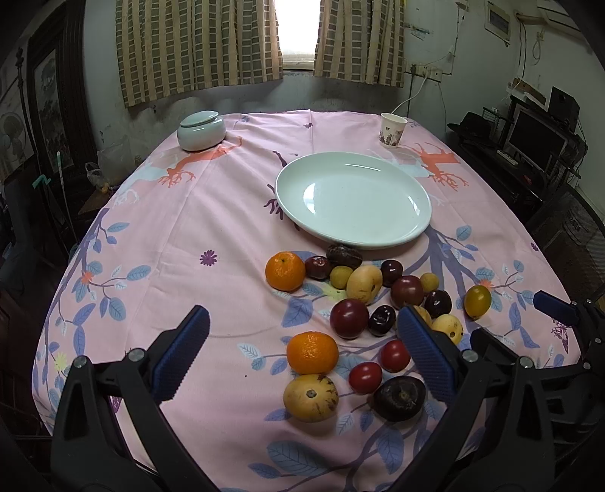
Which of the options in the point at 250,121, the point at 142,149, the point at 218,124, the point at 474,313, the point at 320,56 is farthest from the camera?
the point at 142,149

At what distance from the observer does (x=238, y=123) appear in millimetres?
670

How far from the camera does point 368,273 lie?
239mm

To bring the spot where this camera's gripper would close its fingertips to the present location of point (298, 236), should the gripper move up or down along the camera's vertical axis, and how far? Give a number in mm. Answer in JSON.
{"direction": "up", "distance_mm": 40}

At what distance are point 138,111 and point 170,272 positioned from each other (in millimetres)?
1355

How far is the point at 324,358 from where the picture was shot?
18.0 cm

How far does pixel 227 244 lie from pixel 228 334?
0.13 m

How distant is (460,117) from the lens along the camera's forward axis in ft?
3.63

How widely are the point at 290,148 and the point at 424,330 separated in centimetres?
52.5

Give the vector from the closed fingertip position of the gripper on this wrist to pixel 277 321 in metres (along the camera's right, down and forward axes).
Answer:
(-0.026, 0.052, 0.105)

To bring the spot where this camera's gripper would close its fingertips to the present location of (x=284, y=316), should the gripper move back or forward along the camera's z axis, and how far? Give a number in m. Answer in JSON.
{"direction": "forward", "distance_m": 0.110}

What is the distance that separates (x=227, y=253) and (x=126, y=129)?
1.43 metres

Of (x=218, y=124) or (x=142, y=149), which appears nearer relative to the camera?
(x=218, y=124)

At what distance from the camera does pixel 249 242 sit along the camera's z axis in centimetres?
31.8

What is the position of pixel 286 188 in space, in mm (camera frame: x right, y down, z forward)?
(-27, -84, 372)

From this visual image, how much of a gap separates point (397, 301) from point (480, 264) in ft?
0.60

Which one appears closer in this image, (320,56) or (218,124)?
(218,124)

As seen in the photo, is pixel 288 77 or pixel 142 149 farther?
pixel 142 149

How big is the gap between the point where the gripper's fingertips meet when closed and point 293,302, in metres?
0.12

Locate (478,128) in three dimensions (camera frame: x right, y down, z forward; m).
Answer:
(1.015, -0.641, 0.936)

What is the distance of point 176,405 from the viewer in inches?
6.29

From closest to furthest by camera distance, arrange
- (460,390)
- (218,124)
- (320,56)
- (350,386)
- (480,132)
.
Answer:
(460,390) < (350,386) < (218,124) < (320,56) < (480,132)

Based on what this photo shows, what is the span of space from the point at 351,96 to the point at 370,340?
1266 millimetres

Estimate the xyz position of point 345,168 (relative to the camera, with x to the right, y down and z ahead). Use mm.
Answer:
(85, -143, 441)

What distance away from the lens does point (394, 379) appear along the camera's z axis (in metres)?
0.17

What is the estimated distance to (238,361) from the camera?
0.20 m

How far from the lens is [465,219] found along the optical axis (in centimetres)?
35.2
